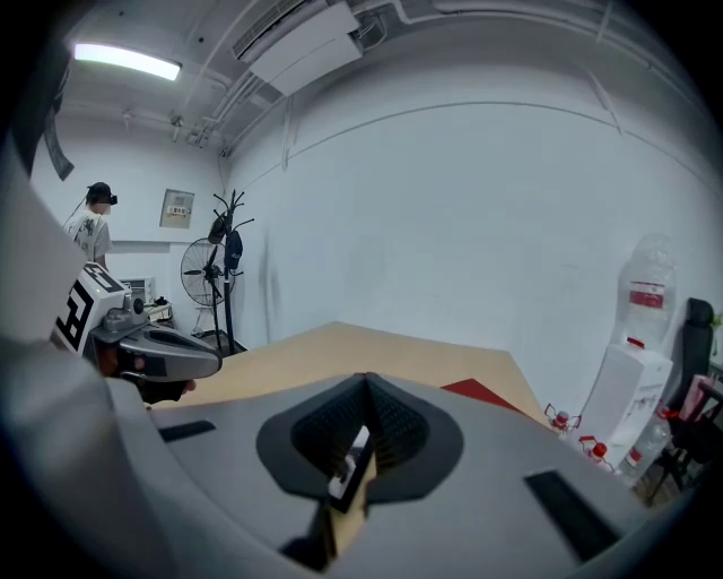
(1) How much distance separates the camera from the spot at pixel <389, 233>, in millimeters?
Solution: 893 millimeters
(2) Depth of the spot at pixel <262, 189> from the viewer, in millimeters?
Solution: 1484 millimeters
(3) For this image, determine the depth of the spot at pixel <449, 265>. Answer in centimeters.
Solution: 76.0 centimeters
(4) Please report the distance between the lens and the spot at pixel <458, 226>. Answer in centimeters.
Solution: 72.3 centimeters
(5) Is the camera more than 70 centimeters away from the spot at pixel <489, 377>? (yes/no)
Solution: no
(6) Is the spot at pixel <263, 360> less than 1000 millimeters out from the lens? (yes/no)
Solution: yes
